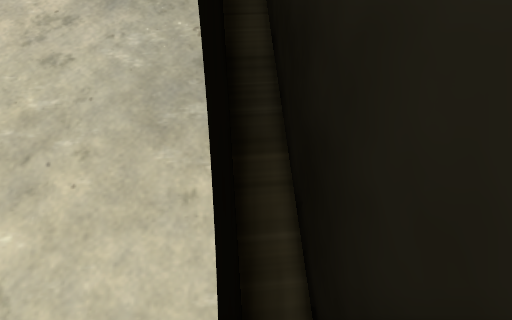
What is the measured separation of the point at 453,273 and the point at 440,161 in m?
0.052

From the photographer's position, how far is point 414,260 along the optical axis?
0.181 m

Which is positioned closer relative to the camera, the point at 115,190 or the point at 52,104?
the point at 115,190

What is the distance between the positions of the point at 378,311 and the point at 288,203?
30.0 centimetres

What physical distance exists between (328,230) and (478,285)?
0.712ft

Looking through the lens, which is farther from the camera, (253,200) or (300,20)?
(253,200)

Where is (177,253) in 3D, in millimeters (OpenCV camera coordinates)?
(-120, 143, 487)

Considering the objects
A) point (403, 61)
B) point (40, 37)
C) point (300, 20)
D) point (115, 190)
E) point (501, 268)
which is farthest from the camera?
point (40, 37)

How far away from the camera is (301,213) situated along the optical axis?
48.8cm

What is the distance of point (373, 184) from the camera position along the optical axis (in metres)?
0.228

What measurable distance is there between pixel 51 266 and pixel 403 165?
19.98 inches

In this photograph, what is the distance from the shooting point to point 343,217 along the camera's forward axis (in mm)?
297

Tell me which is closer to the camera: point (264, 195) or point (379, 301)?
point (379, 301)

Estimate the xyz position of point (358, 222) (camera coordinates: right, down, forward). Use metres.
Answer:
(0.084, 0.051, 0.261)

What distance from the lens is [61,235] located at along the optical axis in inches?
19.38

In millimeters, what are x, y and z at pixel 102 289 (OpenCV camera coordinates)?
(-222, 188, 462)

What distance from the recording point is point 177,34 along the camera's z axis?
2.229 ft

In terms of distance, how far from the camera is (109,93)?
608 millimetres

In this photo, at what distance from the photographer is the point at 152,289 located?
46.4cm

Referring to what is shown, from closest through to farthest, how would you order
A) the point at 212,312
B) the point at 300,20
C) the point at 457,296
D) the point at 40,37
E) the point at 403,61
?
1. the point at 457,296
2. the point at 403,61
3. the point at 300,20
4. the point at 212,312
5. the point at 40,37

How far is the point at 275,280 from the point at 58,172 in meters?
0.399

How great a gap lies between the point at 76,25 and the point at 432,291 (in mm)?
784

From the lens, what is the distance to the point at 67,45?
655mm
